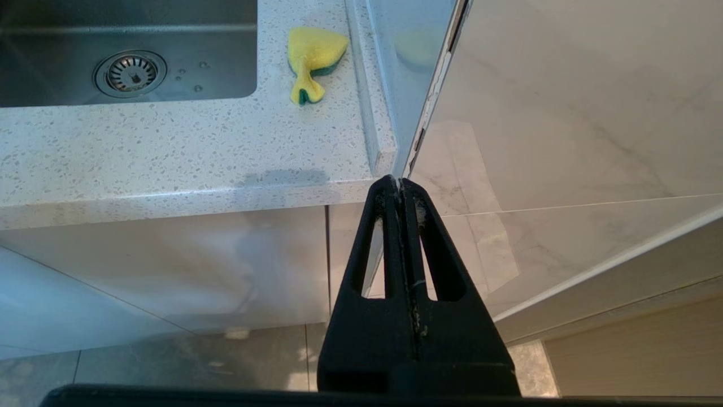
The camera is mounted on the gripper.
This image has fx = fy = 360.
The spot at pixel x=440, y=139 or the sponge near x=313, y=57, farther from camera?

sponge near x=313, y=57

The spot at pixel x=31, y=150 is how far from the camera in cm? No need to be exact. Leave out the unit.

30

Is the spot at pixel x=165, y=27 less than 140 cm out from the lens? Write 1 for yes and 0 for no.

1

between the spot at pixel x=270, y=76 and the spot at pixel x=131, y=90 which is further from camera

spot at pixel x=131, y=90

Give me the depth of the spot at pixel x=151, y=128. In cm, please. No need to be exact. Leave out the unit.

32

Looking at this photo, what's the depth of the spot at pixel x=697, y=64 in cm? No need to be exact. Leave out the unit.

20

